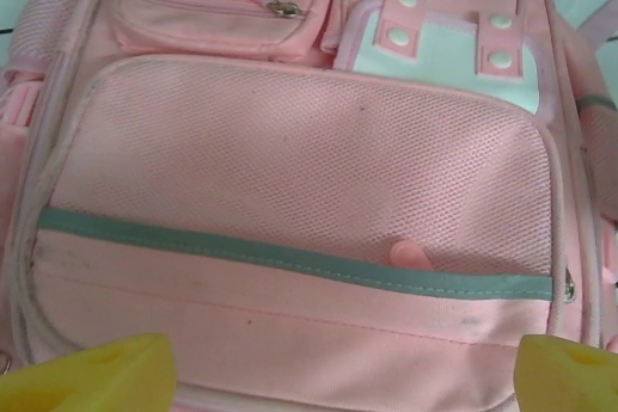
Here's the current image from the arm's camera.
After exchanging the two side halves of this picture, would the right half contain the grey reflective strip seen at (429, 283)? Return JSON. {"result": "no"}
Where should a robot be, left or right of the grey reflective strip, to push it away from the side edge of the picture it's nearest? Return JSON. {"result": "right"}
